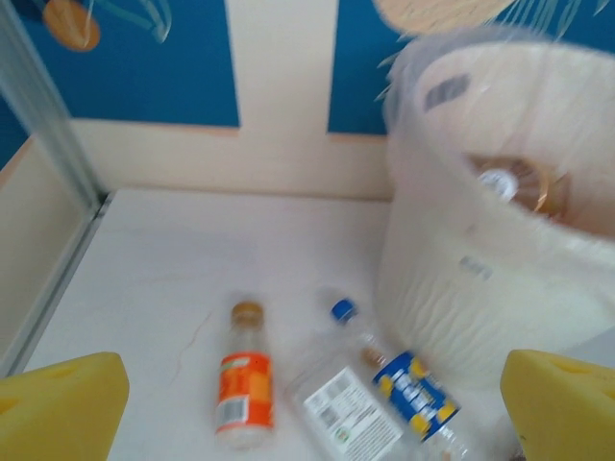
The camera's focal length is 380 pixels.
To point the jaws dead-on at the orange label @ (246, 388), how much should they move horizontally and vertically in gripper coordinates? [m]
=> 0.065 m to the left; 0.238 m down
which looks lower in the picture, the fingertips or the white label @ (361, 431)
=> The white label @ (361, 431)
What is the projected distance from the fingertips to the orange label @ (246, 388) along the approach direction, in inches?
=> Around 8.0 in
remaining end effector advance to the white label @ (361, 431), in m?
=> Around 0.178 m
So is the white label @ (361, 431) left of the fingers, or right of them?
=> Right
